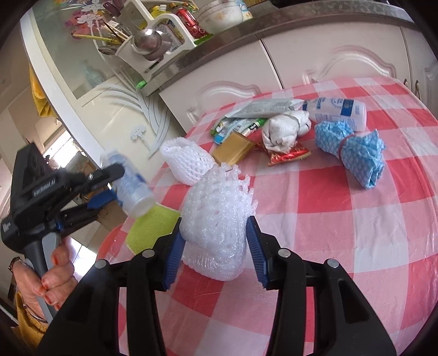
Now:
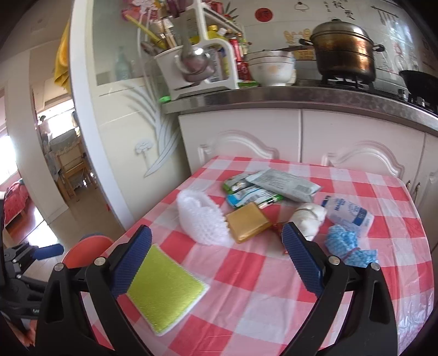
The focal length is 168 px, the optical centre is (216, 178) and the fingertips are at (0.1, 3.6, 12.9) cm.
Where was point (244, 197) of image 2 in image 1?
[227, 132]
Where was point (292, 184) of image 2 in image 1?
[270, 104]
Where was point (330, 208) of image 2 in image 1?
[312, 110]
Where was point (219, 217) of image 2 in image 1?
[197, 151]
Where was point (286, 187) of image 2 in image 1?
[263, 108]
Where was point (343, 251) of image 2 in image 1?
[336, 142]
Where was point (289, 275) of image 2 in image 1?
[283, 187]
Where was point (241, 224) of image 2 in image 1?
[226, 154]
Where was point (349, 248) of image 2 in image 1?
[341, 137]
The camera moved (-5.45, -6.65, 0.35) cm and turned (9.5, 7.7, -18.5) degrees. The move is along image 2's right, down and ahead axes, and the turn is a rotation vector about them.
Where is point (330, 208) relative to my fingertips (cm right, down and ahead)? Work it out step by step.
In image 1: (312, 110)
Lens distortion: too large to triangulate
Estimated depth ~ 21.7 cm
Right of the camera ~ 17.8 cm
Down from the camera ~ 4.7 cm
Offset = (right, down, depth) - fingertips = (17.8, 4.7, 21.7) - (0.1, 3.6, 12.9) = (17.7, 1.1, 8.8) cm
Would the fingertips close on that exact spot? no
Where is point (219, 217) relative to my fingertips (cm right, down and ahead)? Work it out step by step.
In image 1: (197, 151)
Lens distortion: small
With the camera's turn undone = (197, 151) rotated by (-9.5, -7.7, 18.5) degrees = (180, 170)
Parallax in y = 170 - 217 = -47 px
Pixels from centre = 170 - 178 = -8 px
Depth = (focal length * move down - pixels from centre * move ahead) / parallax = (168 * (-6.65) - (-8) * 0.35) / (-47) = (-1117.2 - (-2.8)) / (-47) = -1114.4 / (-47) = 23.7 cm
Right of the camera = (x - centre x) * depth / focal length = (219 - 216) * 23.7 / 168 = 0.4 cm
Down from the camera = (y - centre y) * depth / focal length = (217 - 178) * 23.7 / 168 = 5.5 cm
Offset = (right, down, depth) - fingertips = (0.4, 5.5, 23.7) - (0.1, 3.6, 12.9) = (0.3, 1.9, 10.8) cm
Would the fingertips close on that exact spot? no
